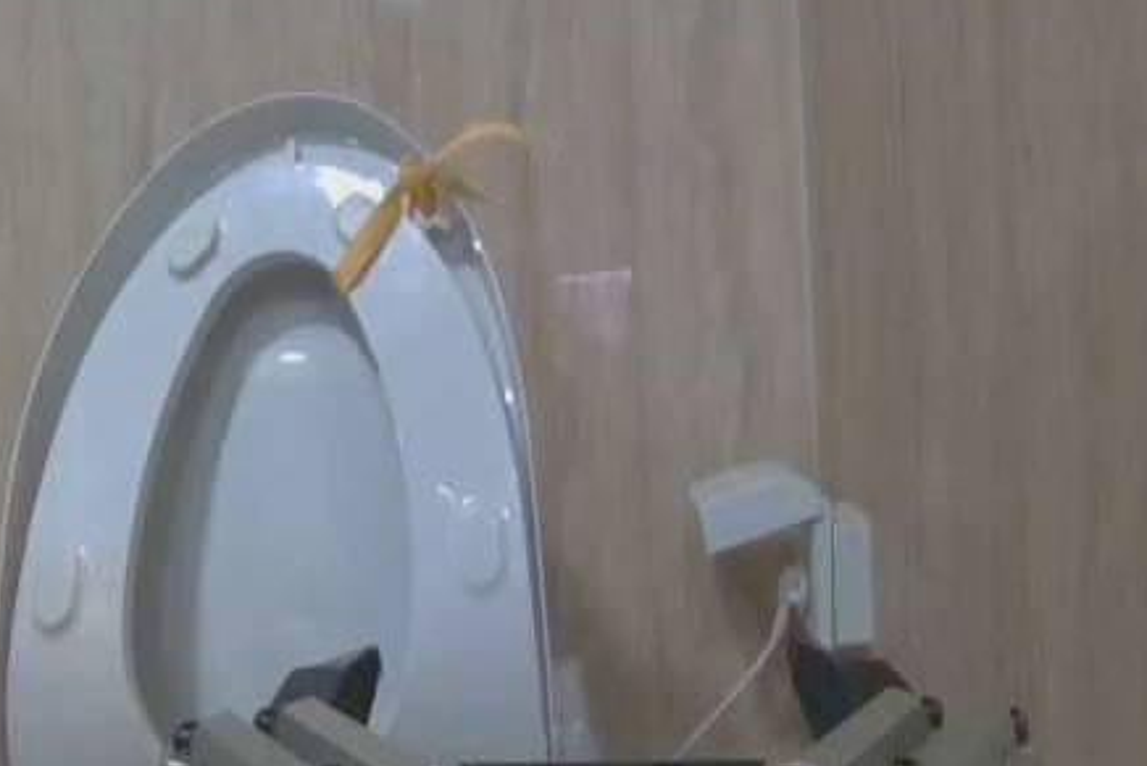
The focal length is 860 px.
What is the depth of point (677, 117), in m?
0.962
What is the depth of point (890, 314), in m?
0.748
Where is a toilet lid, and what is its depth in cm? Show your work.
Pixel: (288, 461)
Edge pixels: (5, 519), (529, 478)
Size in the image = √((529 − 5)² + (519 − 478)²) = 526 px
Physical size ≈ 38.0 cm
Depth = focal length × physical size ÷ size in the image = 860 × 38.0 ÷ 526 = 62.1 cm
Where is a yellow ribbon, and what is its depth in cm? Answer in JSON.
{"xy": [422, 185], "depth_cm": 65.4}
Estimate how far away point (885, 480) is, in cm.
77.6
